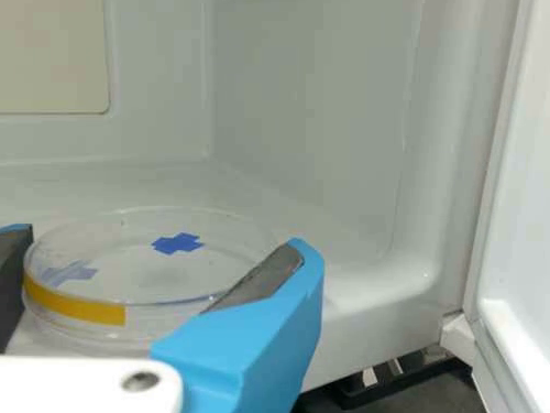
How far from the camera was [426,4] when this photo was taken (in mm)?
206

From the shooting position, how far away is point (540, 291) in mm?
152

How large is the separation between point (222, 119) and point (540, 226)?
29.9 cm

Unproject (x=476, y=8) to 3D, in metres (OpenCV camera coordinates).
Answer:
(0.078, -0.077, 0.183)

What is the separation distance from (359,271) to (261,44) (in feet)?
0.622

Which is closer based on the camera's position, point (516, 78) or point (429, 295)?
point (516, 78)

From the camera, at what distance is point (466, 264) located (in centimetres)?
22.0

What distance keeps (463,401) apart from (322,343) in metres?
0.079

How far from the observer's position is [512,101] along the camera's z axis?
17.3cm

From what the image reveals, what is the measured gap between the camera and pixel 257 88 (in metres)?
0.352

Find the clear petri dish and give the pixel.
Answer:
(110, 261)

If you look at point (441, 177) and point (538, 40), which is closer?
point (538, 40)

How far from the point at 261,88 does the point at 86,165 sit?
0.505 ft

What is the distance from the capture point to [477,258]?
21.1 centimetres

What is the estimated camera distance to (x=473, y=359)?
212 mm

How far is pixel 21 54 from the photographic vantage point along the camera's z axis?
1.172 feet

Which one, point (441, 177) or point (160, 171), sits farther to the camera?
point (160, 171)

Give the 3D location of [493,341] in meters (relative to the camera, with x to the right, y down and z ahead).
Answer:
(0.082, 0.051, 0.178)
